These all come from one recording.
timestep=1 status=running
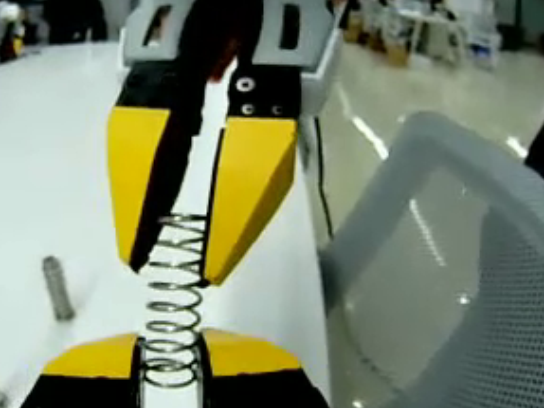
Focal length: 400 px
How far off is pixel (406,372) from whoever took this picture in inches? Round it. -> 10 inches
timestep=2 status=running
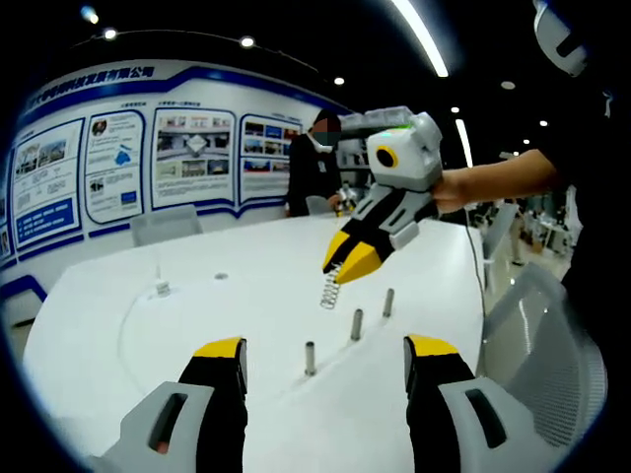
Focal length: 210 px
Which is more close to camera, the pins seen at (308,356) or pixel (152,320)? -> The pins seen at (308,356)
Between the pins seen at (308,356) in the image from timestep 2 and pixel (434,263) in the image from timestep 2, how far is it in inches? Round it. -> 23 inches
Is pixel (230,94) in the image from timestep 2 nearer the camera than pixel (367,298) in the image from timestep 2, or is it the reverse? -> Pixel (367,298) in the image from timestep 2
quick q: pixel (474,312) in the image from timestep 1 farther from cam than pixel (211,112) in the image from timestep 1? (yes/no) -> No
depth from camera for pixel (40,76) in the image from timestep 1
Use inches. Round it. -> 37 inches
